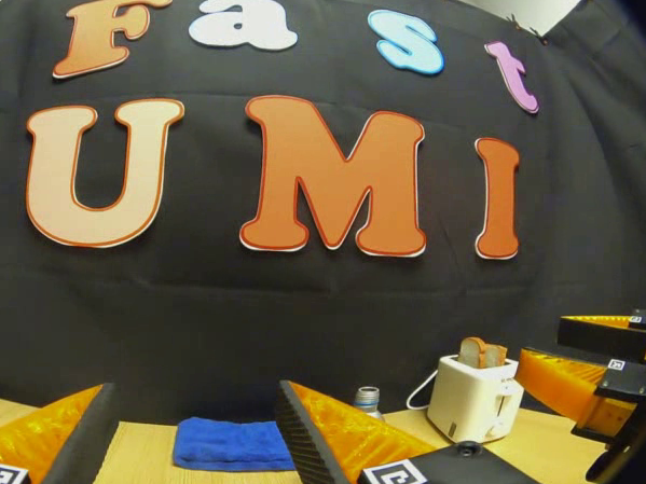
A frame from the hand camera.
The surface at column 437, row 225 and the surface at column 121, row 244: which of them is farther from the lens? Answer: The surface at column 437, row 225.
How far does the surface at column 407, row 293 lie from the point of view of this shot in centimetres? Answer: 66.5 centimeters.
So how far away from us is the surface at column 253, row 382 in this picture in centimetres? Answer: 59.0 centimeters.
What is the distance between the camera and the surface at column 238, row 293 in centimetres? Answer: 58.4 centimeters.
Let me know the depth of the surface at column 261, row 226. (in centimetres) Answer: 59.2 centimeters.
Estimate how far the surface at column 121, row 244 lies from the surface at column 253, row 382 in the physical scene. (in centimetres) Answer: 38.3 centimeters.
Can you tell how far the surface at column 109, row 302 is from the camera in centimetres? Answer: 51.7 centimeters.
